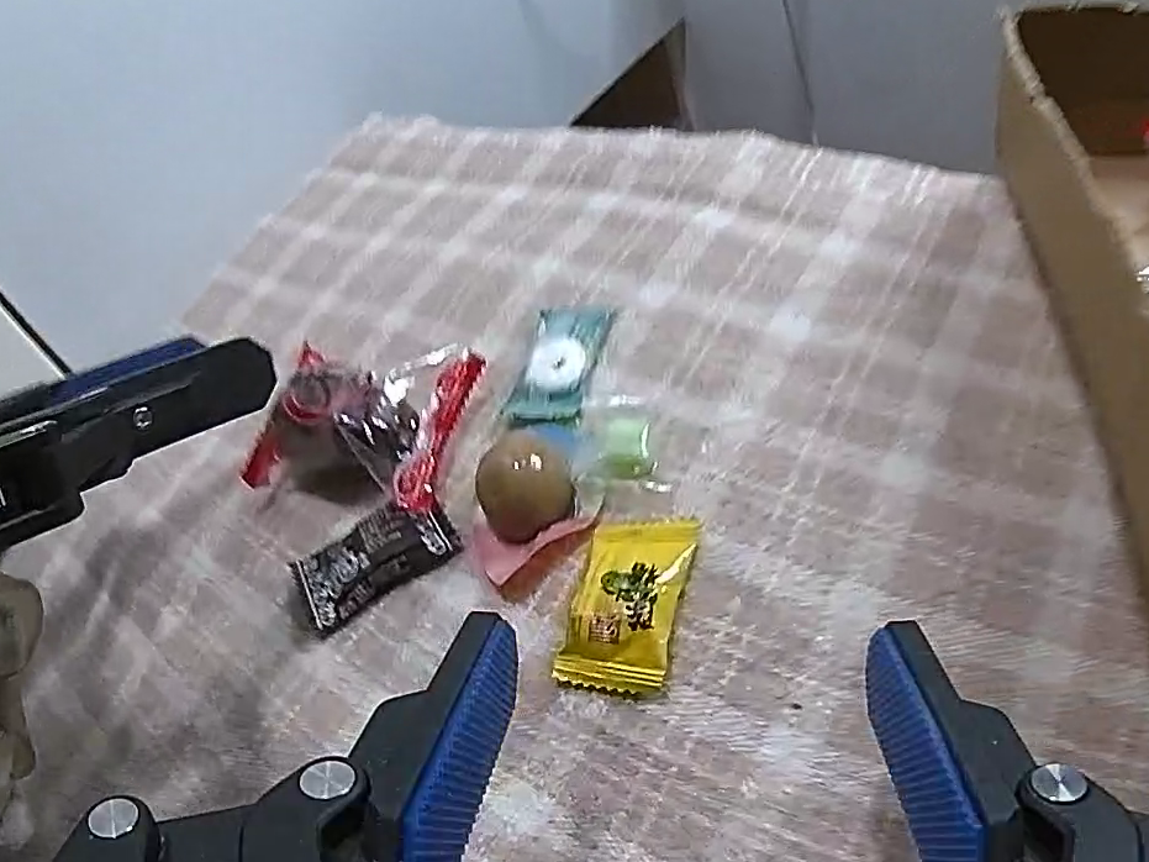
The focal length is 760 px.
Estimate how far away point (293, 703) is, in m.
0.182
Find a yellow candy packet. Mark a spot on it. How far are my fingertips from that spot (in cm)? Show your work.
Where the fingertips would meet: pixel (691, 649), depth ≈ 12.9 cm
Yellow candy packet: pixel (634, 571), depth ≈ 18.1 cm
Ahead = object depth − fingertip depth = 18.1 − 12.9 = 5.2 cm
Right of the fingertips ≈ -1.3 cm
Down from the fingertips ≈ -0.5 cm
Total distance = √(ahead² + right² + down²) = √(5.2² + (-1.3)² + (-0.5)²) = 5.4 cm
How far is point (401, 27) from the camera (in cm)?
41.6
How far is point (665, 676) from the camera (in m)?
0.167
